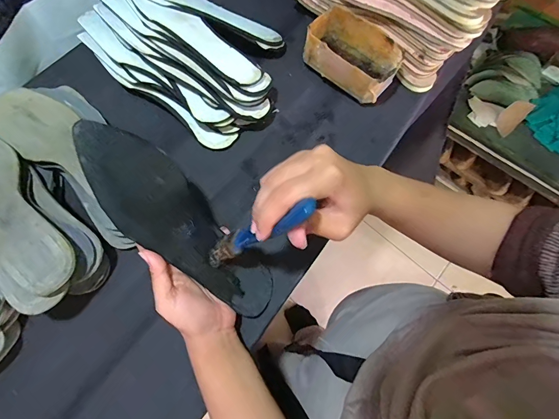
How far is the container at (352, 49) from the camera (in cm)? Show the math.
Edge pixels: (308, 25), (391, 83)
Actual size across the view ~ 14.0 cm
Size in the image = sqrt((391 - 308)**2 + (83 - 25)**2) = 101 px
Focal length ~ 340 px
Depth = focal length * actual size / size in the image = 340 * 14.0 / 101 = 47.1 cm
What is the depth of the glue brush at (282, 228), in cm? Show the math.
Edge pixels: (209, 258), (318, 204)
Actual size across the view ~ 10.3 cm
Size in the image = sqrt((318 - 209)**2 + (258 - 204)**2) = 122 px
Depth = focal length * actual size / size in the image = 340 * 10.3 / 122 = 28.7 cm
